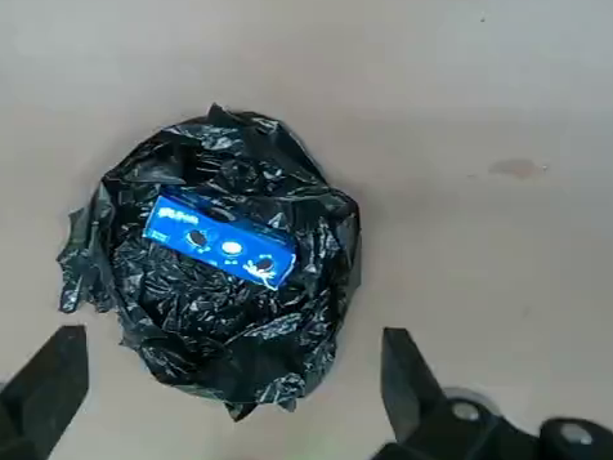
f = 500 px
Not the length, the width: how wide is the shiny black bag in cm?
approx. 34.4 cm
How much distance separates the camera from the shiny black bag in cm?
approx. 66.7 cm
